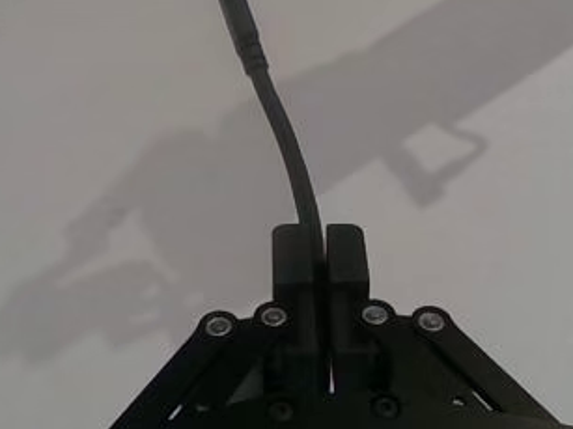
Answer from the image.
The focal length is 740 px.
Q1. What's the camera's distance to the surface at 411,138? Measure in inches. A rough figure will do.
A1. 14 in.

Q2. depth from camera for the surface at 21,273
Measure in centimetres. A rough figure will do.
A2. 38 cm.

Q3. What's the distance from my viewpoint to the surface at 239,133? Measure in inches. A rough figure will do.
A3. 16 in.

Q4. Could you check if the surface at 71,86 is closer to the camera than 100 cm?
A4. Yes.

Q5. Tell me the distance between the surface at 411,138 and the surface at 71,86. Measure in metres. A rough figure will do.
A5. 0.24 m.

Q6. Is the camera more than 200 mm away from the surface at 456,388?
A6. No.

